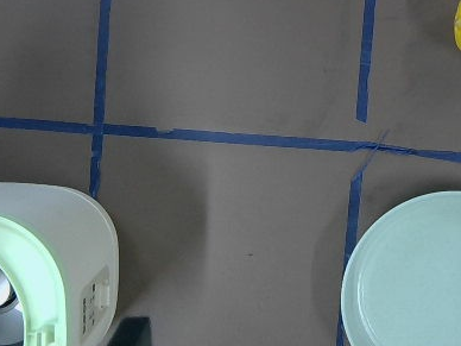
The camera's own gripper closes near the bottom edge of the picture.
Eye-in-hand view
Question: Right or left: which way to slide the gripper toward the plate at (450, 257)?
Answer: Right

Question: Forward distance along the gripper's axis, fingertips to the plate? Give it in cm.
Answer: 34.1 centimeters

